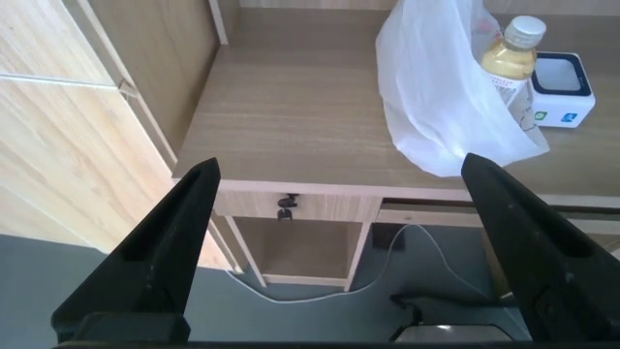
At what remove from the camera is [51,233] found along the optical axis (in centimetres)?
96.6

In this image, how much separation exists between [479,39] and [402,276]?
0.76 m

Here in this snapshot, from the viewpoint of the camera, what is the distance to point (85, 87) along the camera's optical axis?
0.41 meters

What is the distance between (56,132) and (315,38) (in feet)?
1.57

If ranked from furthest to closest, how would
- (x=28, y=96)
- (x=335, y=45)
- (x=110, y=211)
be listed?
1. (x=110, y=211)
2. (x=335, y=45)
3. (x=28, y=96)

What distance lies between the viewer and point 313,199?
0.50 meters

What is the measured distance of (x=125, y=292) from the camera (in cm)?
7.3

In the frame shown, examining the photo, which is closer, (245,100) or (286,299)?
(245,100)

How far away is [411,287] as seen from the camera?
1033mm

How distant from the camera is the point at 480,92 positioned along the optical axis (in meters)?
0.36

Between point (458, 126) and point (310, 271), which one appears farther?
point (310, 271)

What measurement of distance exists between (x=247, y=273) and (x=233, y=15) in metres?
0.77

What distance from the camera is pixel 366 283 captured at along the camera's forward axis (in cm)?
104.2

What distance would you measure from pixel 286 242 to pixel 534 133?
73.8cm

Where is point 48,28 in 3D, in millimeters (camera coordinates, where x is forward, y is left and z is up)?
(340, 276, 163)

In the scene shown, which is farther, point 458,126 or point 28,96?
point 28,96

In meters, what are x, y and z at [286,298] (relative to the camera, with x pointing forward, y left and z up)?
(1.020, 0.068, -0.373)

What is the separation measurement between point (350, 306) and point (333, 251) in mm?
186

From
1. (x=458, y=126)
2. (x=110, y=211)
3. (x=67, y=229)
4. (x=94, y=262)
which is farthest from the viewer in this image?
(x=94, y=262)

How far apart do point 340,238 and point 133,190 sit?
60.8 cm

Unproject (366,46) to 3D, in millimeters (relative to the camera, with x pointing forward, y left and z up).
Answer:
(622, -116, 264)

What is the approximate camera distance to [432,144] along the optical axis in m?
0.42

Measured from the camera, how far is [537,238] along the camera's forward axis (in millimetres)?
86
